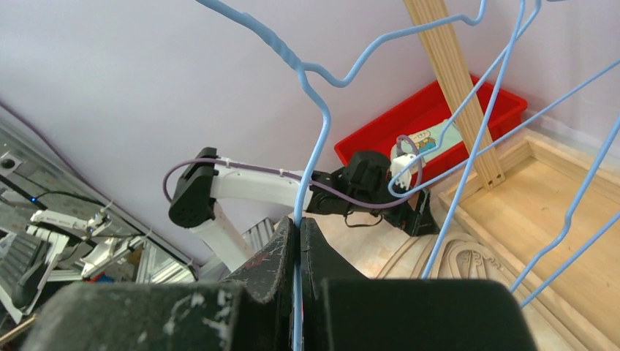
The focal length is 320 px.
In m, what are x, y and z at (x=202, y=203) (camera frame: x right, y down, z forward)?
(-0.190, 0.046, 0.559)

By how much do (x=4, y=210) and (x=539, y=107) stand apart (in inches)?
53.94

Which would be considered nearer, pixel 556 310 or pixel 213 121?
pixel 556 310

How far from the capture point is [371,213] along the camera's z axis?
638 mm

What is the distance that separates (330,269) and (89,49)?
850 millimetres

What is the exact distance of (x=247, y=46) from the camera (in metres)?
0.79

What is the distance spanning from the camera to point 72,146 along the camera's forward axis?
0.79 meters

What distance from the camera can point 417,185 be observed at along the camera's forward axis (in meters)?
0.64

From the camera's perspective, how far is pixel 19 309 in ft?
2.25

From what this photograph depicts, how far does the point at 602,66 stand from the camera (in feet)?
1.81

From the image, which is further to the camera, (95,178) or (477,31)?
(95,178)

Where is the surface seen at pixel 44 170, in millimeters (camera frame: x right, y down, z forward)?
(-657, -17, 771)

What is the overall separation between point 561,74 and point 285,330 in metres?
0.81

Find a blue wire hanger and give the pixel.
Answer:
(318, 146)

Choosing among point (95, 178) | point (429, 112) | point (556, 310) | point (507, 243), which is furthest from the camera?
point (429, 112)

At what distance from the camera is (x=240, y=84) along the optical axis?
2.712 ft

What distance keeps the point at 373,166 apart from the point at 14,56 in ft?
2.60

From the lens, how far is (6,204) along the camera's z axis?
811mm
